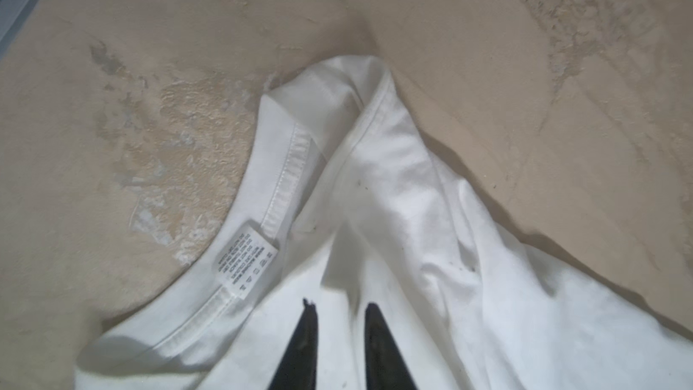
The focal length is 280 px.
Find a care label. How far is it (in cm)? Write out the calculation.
Pixel: (248, 256)
Edge pixels: (227, 248), (261, 275)
Size in pixels = √((261 - 227)² + (275 - 248)²) = 43 px
Actual size ≈ 2.3 cm
Distance from the camera = focal length × actual size / size in pixels = 280 × 2.3 / 43 = 15.0 cm
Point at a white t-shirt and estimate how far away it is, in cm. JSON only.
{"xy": [185, 360], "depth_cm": 15.6}
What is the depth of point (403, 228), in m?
0.15
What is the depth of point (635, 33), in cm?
18.8
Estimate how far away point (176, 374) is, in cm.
15.5
